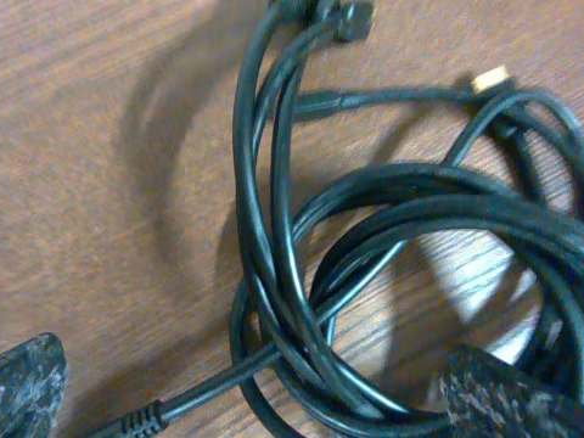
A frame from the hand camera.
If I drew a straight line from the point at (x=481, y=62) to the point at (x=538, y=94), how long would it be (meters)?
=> Around 0.028 m
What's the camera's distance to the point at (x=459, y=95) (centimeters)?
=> Around 17.0 cm
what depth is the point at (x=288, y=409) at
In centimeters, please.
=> Around 13.7 cm
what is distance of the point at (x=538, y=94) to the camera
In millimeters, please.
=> Around 166 mm
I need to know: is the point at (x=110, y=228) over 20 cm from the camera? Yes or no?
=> No
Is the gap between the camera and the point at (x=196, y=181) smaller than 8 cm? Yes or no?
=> No
